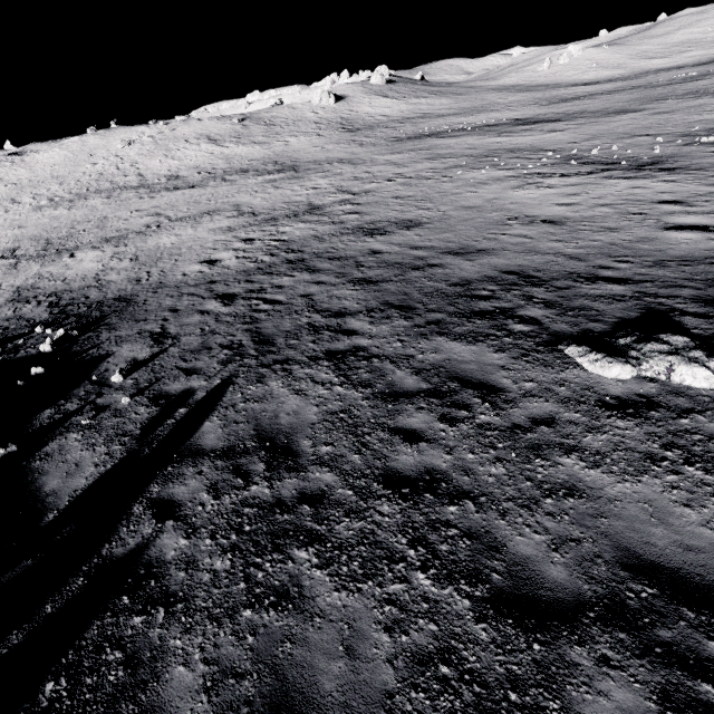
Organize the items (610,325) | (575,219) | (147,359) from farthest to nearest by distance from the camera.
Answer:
(575,219)
(147,359)
(610,325)

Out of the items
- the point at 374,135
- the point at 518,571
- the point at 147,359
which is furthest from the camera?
the point at 374,135

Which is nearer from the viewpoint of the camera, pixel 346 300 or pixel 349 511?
pixel 349 511

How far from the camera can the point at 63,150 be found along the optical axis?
176ft

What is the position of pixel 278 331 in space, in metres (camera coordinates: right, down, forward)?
(-2.27, -0.72, 10.29)

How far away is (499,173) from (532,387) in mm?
20939

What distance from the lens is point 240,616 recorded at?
414cm

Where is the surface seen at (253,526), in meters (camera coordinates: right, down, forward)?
(-1.48, 2.43, 5.14)

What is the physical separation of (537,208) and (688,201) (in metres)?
5.58

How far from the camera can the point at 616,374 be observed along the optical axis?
6.79 m

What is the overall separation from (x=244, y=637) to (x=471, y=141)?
131 ft

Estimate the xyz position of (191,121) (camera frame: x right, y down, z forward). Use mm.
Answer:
(-26278, -37426, 56625)

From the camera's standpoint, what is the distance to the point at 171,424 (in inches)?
287

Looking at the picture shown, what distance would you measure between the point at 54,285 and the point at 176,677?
862 inches

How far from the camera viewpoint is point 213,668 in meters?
3.74

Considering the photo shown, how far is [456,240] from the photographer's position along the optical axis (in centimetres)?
1486

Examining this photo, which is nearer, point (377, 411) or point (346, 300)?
point (377, 411)

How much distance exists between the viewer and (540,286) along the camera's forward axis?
10.6 metres

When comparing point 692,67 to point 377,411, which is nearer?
point 377,411

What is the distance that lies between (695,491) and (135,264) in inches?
908

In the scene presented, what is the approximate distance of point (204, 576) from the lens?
4.59 metres

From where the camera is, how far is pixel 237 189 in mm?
31266

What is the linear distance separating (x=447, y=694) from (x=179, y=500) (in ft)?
14.6
